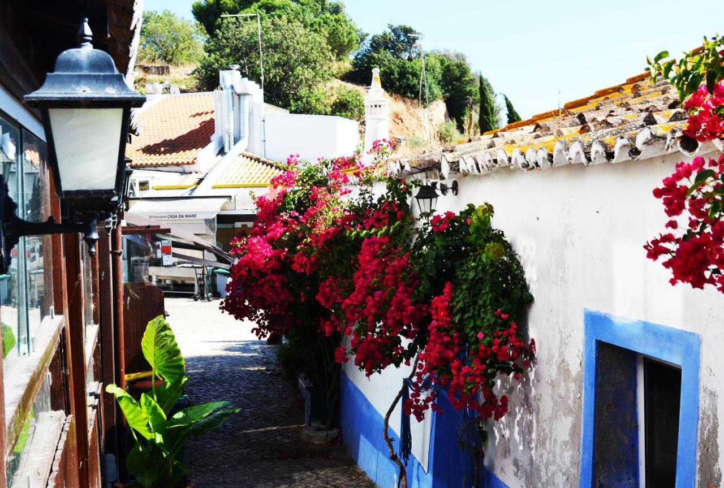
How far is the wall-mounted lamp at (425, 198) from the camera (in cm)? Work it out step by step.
Edges: (426, 183), (426, 214)
Physical size ≈ 26.7 cm
Size in pixels = 214 - 183 = 31 px
Focal length ≈ 810 px
Distance = focal length × physical size / size in pixels = 810 × 26.7 / 31 = 697.6 cm
